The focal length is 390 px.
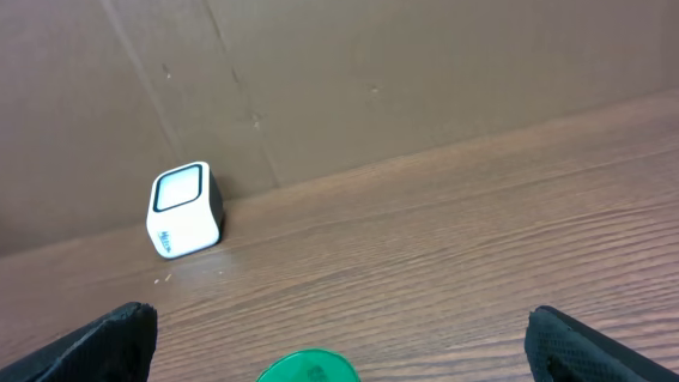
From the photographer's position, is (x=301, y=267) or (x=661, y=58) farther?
(x=661, y=58)

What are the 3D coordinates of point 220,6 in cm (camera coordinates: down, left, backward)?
(-25.8, 16.6, -53.6)

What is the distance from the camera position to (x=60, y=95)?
2.010ft

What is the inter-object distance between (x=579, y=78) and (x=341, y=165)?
37.4 centimetres

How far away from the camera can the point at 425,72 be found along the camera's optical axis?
0.561 metres

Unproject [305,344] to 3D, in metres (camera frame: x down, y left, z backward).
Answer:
(0.133, 0.029, -0.339)

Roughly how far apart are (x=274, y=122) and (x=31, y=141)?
0.423 meters

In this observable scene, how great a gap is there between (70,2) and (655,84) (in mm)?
852

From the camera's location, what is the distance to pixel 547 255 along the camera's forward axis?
0.347 metres

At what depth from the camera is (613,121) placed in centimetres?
52.4

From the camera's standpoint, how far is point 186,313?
1.400 ft

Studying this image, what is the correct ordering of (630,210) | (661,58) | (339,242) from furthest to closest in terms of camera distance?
(661,58), (339,242), (630,210)

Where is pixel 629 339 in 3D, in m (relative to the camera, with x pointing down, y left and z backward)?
(0.100, -0.196, -0.260)

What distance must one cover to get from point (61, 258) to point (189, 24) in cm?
45.3

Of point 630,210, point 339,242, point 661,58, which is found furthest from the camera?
point 661,58

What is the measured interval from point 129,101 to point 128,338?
62.2cm

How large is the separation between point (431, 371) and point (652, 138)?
41.1cm

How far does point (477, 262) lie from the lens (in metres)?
0.365

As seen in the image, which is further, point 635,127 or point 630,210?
point 635,127

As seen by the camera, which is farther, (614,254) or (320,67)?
(320,67)

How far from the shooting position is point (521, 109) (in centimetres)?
57.8

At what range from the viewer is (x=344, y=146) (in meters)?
0.622

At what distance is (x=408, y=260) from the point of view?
39.8 centimetres
